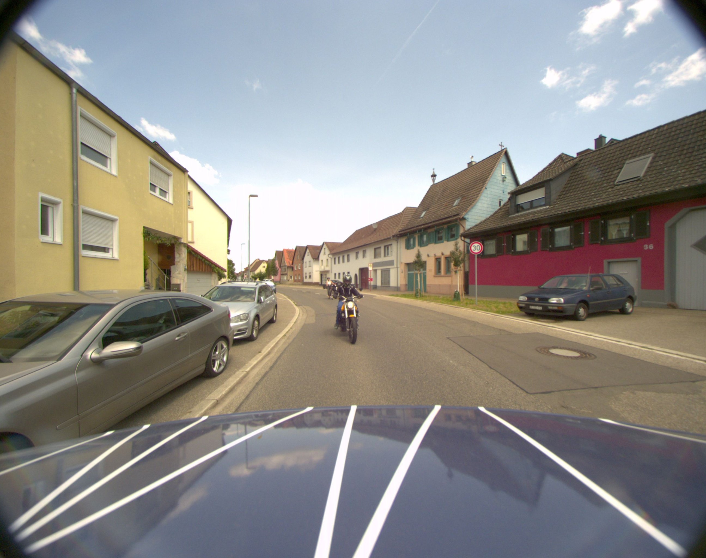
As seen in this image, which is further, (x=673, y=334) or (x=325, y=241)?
(x=325, y=241)

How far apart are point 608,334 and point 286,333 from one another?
8.89 meters

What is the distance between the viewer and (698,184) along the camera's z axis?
8.38 meters

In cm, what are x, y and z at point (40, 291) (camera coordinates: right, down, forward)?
(-757, 24, 597)

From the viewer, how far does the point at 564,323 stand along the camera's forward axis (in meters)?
8.00

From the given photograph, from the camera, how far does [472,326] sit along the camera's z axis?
807cm

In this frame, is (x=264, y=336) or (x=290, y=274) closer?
(x=264, y=336)

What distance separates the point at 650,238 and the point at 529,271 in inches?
188

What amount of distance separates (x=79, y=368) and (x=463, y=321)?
9.26 m

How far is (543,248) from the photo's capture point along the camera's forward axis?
13.4 meters

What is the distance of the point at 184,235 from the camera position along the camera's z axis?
1207cm

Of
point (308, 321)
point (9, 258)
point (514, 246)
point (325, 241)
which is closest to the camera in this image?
point (9, 258)

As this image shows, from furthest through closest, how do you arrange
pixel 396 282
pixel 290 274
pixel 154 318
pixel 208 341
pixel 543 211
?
pixel 290 274 → pixel 396 282 → pixel 543 211 → pixel 208 341 → pixel 154 318

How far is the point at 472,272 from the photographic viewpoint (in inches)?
699

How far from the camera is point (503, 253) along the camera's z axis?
1556cm

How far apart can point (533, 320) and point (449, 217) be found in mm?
12511

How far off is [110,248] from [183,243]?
4132 mm

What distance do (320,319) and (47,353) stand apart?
822cm

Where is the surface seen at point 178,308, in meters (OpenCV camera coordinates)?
(-2.48, 0.37, 3.49)

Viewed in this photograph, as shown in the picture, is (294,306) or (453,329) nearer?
(453,329)

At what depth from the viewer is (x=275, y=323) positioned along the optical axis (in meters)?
9.47

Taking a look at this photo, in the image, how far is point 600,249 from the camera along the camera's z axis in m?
11.2

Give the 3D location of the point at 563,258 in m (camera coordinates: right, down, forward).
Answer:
(10.62, -1.17, 12.61)
